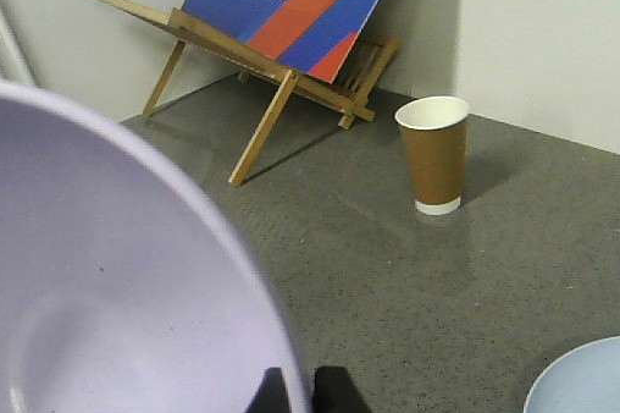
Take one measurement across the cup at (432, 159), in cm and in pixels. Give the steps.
True span ≈ 14.9 cm
Opposite edges: (432, 97), (432, 214)
Apparent span = 214 − 97 = 117 px
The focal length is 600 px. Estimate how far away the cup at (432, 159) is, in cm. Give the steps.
Depth = focal length × true span ÷ apparent span = 600 × 14.9 ÷ 117 = 76.4 cm
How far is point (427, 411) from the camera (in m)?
0.54
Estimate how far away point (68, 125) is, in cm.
11.7
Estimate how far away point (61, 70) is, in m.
1.16
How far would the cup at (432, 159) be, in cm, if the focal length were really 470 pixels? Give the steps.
Depth = focal length × true span ÷ apparent span = 470 × 14.9 ÷ 117 = 59.9 cm
